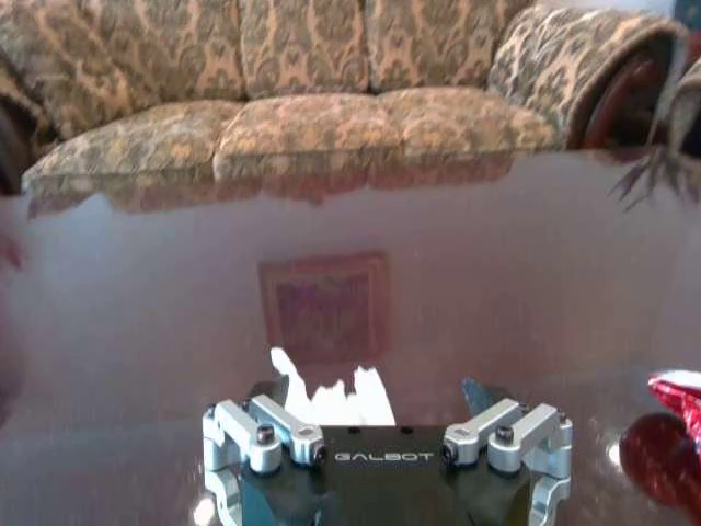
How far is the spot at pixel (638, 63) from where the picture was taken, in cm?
I'd estimate 106.6 centimeters.
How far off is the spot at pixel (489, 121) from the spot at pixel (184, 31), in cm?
Roughly 122.1 centimeters in a straight line.
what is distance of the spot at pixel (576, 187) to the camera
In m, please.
The camera is 0.643 meters from the spot at pixel (576, 187).
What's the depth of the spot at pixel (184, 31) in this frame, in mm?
Depth: 1442 millimeters.
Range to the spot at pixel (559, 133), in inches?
44.1 inches or so.
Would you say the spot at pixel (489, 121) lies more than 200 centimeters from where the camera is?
nope
